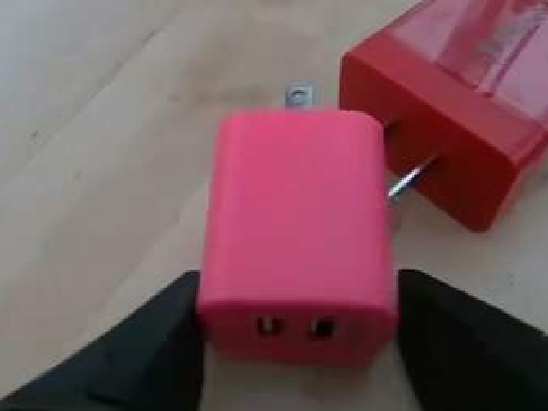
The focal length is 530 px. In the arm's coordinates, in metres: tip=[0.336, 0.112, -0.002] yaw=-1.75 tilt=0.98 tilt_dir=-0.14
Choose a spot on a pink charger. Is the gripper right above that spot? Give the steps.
Pink charger: at (298, 238)
Spot straight below the gripper: (298, 288)
Gap right in the picture ~ 0.000 m
Gap up in the picture ~ -0.003 m
Picture right, in the arm's axes = (cos(yaw), sin(yaw)) = (cos(-1.75), sin(-1.75)) = (-0.178, -0.984)
Picture up, in the arm's axes = (-sin(yaw), cos(yaw)) = (0.984, -0.178)
Move = gap right * picture right + gap up * picture up = 0.000 * (-0.178, -0.984) + (-0.003) * (0.984, -0.178) = (-0.003, 0.001) m
Goal = tip + move = (0.336, 0.112) + (-0.003, 0.001) = (0.333, 0.113) m
Length of the move = sqrt((-0.003)**2 + 0.001**2) = 0.003 m
Lined up (within 0.02 m)? 0.003 < 0.02, so yes
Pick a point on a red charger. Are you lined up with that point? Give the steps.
Red charger: at (499, 76)
Spot straight below the gripper: (298, 288)
Gap right in the picture ~ 0.044 m
Gap up in the picture ~ 0.036 m
Picture right, in the arm's axes = (cos(yaw), sin(yaw)) = (cos(-1.75), sin(-1.75)) = (-0.178, -0.984)
Picture up, in the arm's axes = (-sin(yaw), cos(yaw)) = (0.984, -0.178)
Move = gap right * picture right + gap up * picture up = 0.044 * (-0.178, -0.984) + 0.036 * (0.984, -0.178) = (0.028, -0.050) m
Goal = tip + move = (0.336, 0.112) + (0.028, -0.050) = (0.364, 0.062) m
Length of the move = sqrt(0.028**2 + (-0.050)**2) = 0.057 m
Lined up (within 0.02 m)? 0.057 >= 0.02, so no
